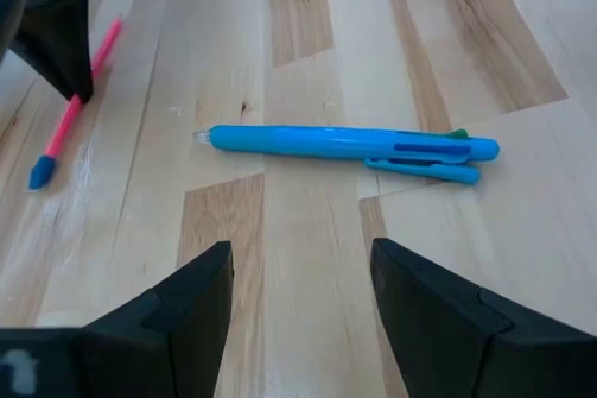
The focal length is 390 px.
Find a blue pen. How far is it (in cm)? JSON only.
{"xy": [419, 153], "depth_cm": 15.4}
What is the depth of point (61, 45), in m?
0.271
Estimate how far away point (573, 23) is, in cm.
16.5
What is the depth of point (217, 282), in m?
0.083
